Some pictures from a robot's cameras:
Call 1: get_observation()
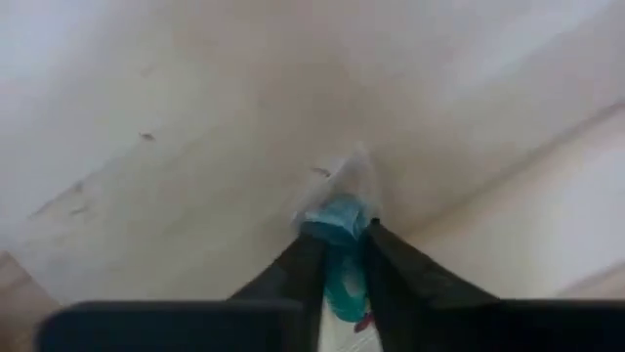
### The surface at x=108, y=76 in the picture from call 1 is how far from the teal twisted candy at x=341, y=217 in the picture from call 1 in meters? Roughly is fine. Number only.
0.08

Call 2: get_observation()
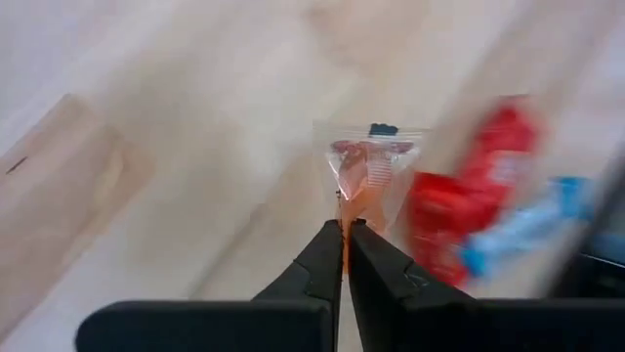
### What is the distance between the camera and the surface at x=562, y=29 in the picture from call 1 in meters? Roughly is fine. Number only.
0.10

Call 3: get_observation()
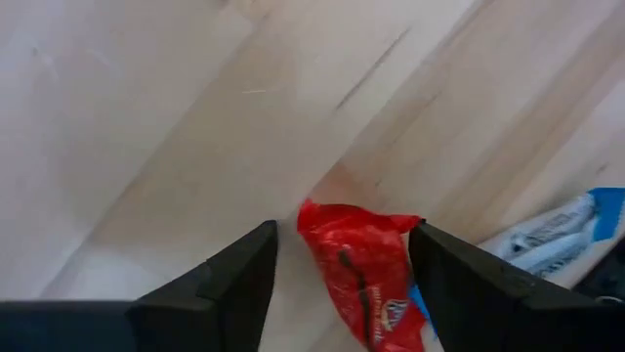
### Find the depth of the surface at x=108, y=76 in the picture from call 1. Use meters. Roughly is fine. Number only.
0.10

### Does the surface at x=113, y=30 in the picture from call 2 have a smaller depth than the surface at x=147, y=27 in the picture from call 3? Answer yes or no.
no

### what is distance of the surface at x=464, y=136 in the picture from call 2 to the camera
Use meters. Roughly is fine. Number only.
0.18

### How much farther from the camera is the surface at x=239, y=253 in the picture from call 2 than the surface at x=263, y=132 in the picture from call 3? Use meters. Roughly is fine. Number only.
0.05

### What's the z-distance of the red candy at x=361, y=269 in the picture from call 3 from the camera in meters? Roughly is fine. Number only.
0.09

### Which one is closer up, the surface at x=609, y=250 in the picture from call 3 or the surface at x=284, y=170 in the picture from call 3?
surface at x=284, y=170 in the picture from call 3

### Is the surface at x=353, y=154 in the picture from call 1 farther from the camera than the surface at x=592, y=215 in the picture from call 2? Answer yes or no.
no

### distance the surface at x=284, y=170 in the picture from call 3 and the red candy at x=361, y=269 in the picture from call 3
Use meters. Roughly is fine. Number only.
0.04

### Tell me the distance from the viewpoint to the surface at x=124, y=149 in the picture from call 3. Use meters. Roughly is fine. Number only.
0.09

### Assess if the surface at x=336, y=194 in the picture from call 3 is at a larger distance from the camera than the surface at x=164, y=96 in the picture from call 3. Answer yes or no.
yes

